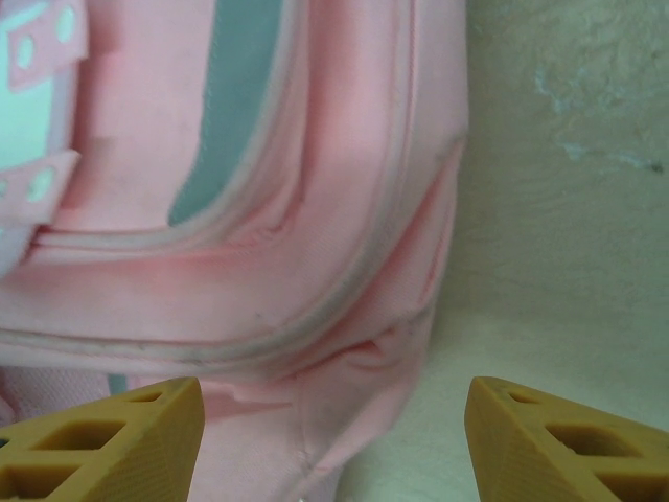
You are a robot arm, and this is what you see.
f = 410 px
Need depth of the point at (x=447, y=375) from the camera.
Around 0.152 m.
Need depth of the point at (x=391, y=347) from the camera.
Around 0.118 m.
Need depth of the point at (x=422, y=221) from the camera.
Around 0.114 m.
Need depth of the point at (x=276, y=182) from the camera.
Around 0.116 m.
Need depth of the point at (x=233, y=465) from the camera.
Around 0.136 m.
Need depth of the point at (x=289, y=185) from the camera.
Around 0.117 m.
